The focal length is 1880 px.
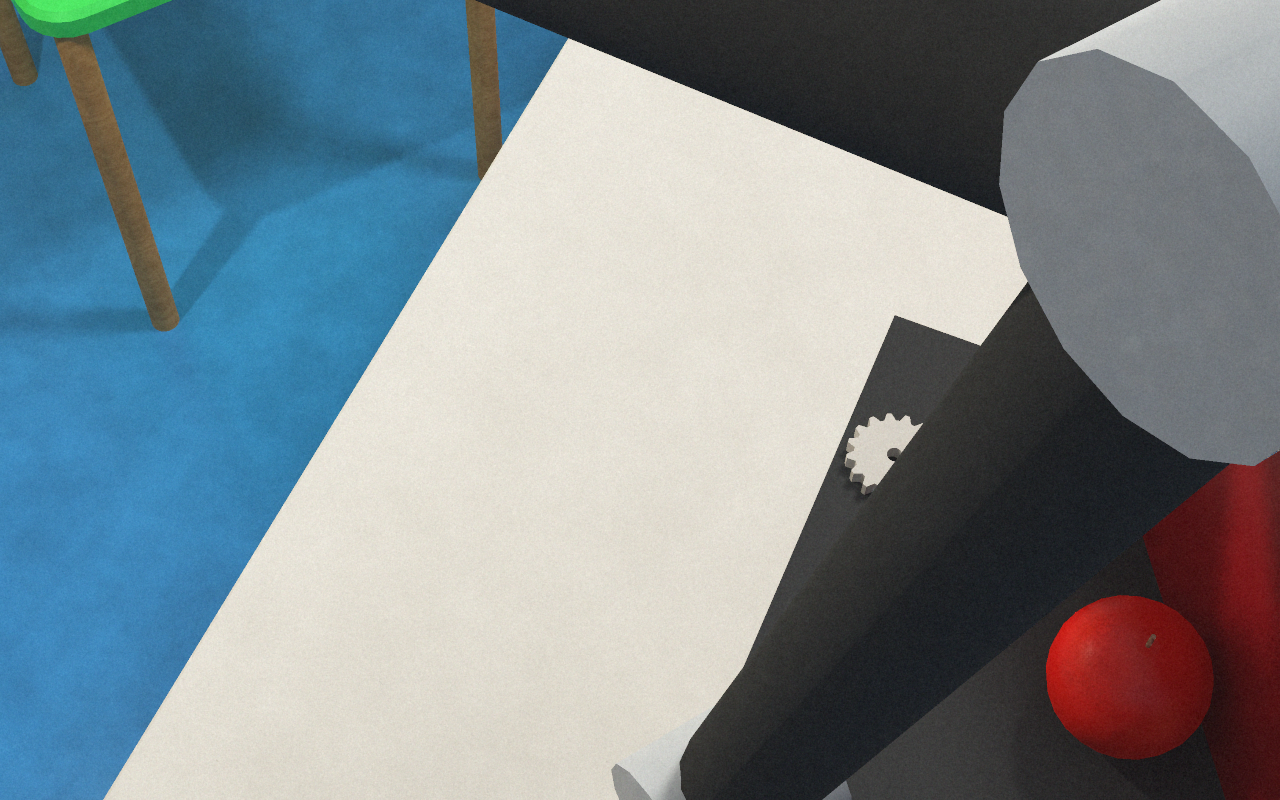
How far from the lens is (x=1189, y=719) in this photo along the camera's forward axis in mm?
885

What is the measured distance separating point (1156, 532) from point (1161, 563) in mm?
16

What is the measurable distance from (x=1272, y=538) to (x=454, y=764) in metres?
0.40

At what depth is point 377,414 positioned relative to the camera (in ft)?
3.36

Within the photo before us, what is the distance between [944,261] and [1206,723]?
305 mm

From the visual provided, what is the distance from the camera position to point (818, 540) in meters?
0.99

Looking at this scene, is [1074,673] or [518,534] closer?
[1074,673]

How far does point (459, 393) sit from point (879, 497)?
0.58m

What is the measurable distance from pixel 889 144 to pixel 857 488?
667 mm

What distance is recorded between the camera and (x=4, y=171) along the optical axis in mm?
2022

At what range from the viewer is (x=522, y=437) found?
3.346ft

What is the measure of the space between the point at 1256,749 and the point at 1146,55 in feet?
2.22

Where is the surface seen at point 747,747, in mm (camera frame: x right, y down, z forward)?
(37, 120, 651)

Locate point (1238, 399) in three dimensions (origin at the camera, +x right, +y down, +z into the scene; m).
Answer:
(0.091, 0.000, 0.286)

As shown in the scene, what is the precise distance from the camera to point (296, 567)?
0.97m

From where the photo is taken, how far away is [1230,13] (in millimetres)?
277

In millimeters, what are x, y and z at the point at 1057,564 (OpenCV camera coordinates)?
(92, 36, 413)

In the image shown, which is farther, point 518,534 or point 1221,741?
point 518,534

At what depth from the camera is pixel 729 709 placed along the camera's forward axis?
2.190ft

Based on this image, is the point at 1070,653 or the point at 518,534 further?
the point at 518,534

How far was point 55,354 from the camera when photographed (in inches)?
74.85
